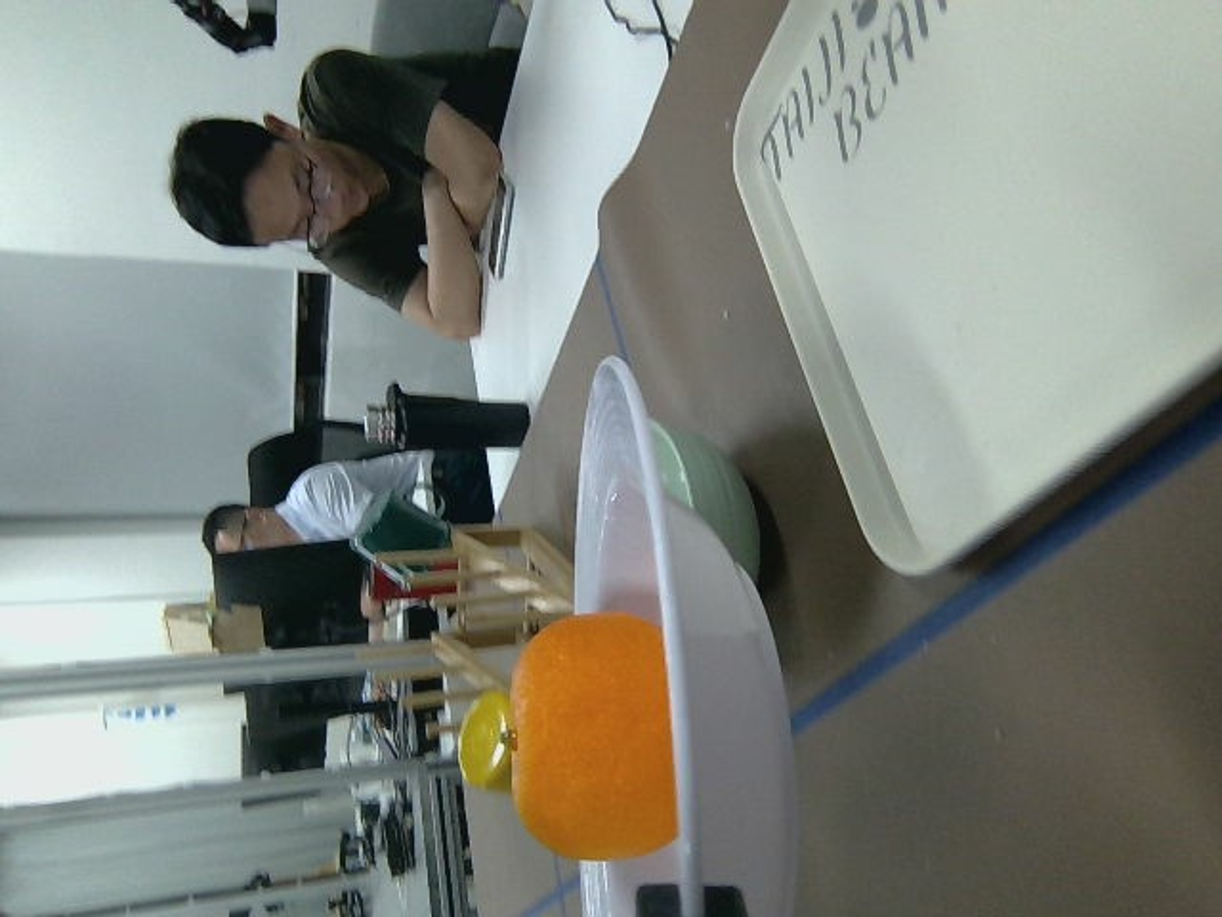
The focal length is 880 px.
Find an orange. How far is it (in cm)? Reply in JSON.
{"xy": [592, 707], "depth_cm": 20.6}
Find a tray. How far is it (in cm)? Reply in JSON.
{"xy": [982, 190], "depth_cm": 32.4}
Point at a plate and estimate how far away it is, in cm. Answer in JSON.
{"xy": [722, 734], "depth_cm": 15.3}
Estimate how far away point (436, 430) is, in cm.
120.2
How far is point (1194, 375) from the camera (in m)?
0.241
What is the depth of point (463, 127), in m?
1.405
